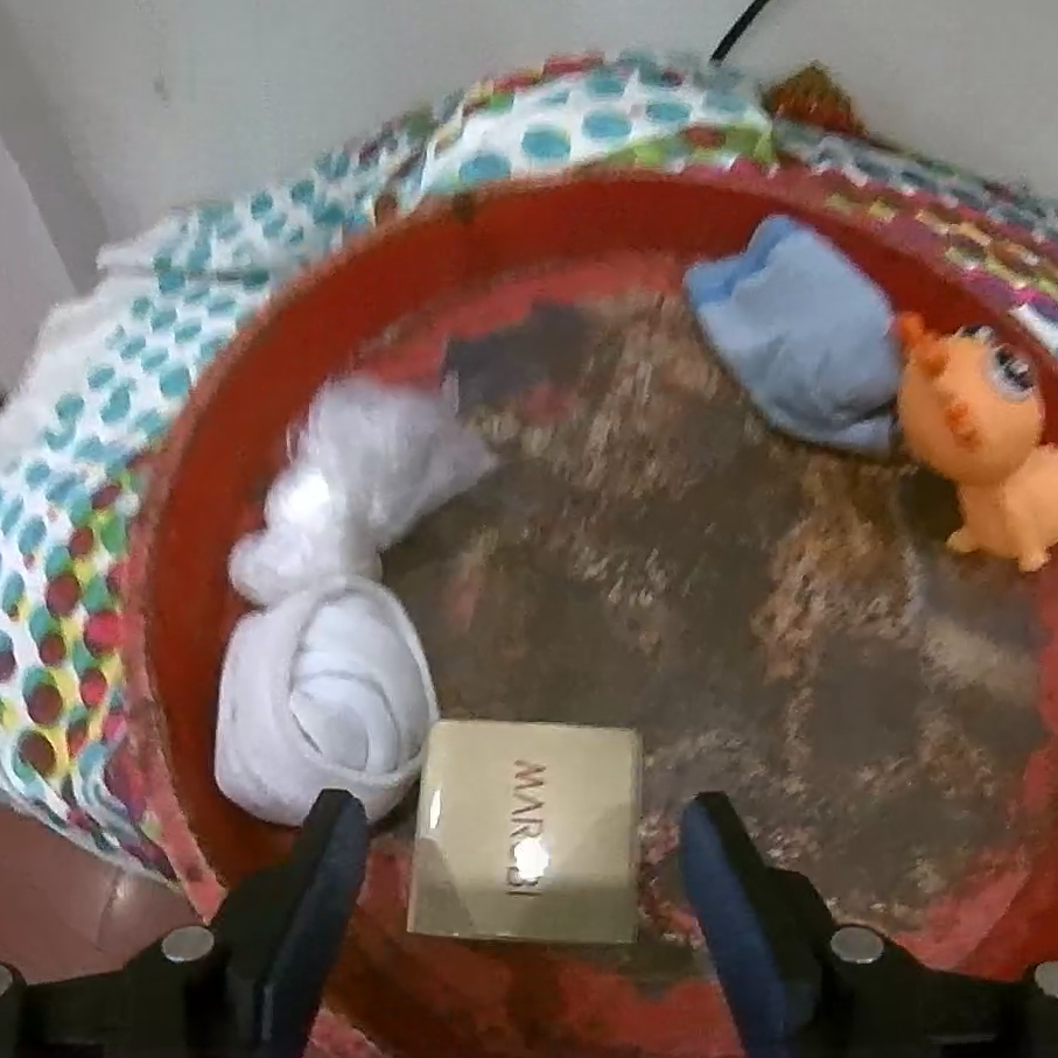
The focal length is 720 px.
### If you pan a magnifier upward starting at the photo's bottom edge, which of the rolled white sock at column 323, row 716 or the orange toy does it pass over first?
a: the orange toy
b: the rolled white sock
b

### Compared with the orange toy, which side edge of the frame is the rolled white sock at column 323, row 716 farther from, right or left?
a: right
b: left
a

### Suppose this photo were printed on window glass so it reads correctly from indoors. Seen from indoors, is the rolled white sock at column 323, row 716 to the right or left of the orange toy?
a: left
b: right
a

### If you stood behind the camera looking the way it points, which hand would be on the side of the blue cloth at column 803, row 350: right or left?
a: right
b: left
a

